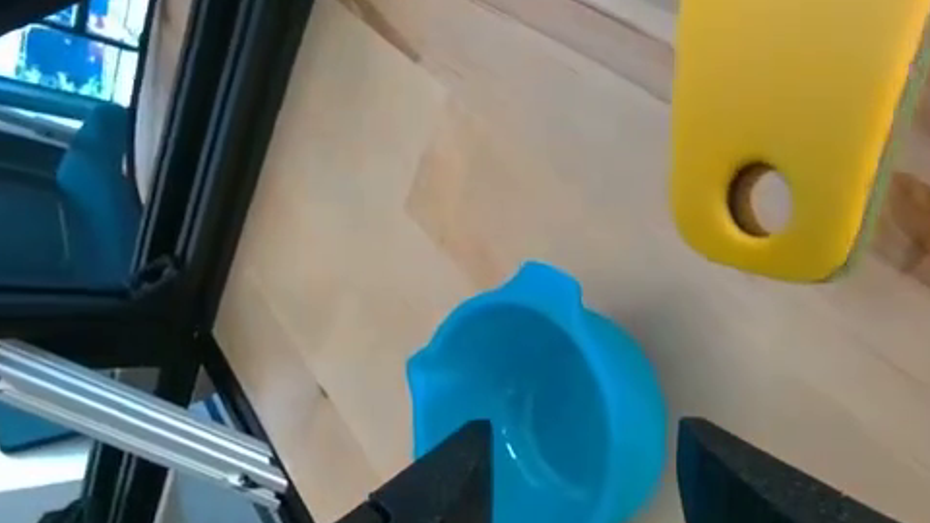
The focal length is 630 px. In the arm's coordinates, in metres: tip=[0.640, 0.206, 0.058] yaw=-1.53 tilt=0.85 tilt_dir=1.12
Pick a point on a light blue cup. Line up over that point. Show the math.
Light blue cup: at (527, 365)
Going straight down, the gripper lands at: (736, 417)
Offset right in the picture: about -0.044 m
Offset up in the picture: about 0.012 m
Picture right, in the arm's axes = (cos(yaw), sin(yaw)) = (cos(-1.53), sin(-1.53)) = (0.041, -0.999)
Picture up, in the arm's axes = (-sin(yaw), cos(yaw)) = (0.999, 0.041)
Move = offset right * picture right + offset up * picture up = -0.044 * (0.041, -0.999) + 0.012 * (0.999, 0.041) = (0.010, 0.044) m
New position = tip + move = (0.640, 0.206) + (0.010, 0.044) = (0.650, 0.250) m
Length of the move = sqrt(0.010^2 + 0.044^2) = 0.045 m
Already lined up (within 0.02 m)? 0.045 >= 0.02, so no
